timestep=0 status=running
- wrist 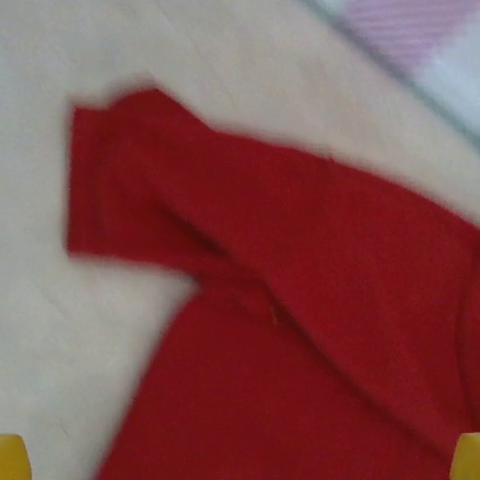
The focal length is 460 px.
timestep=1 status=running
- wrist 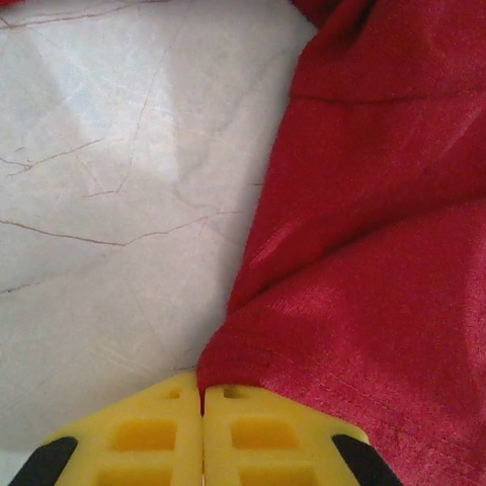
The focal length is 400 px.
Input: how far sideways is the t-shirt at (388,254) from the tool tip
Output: right: 1.9 in
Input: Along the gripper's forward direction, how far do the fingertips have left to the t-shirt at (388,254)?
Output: about 0.9 in
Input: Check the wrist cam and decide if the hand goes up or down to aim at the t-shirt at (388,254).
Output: up
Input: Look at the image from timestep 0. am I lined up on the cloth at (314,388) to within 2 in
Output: no
